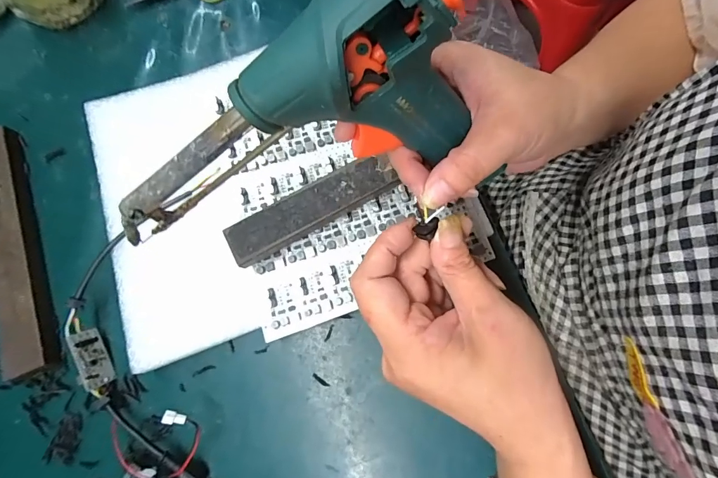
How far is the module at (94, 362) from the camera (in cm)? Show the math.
Edges: (77, 331), (100, 396)
Actual size ≈ 5.0 cm
Size in pixels = sqrt((100 - 77)^2 + (396 - 331)^2) = 69 px
Focal length ≈ 390 px
Depth = focal length * actual size / size in pixels = 390 * 5.0 / 69 = 28.3 cm
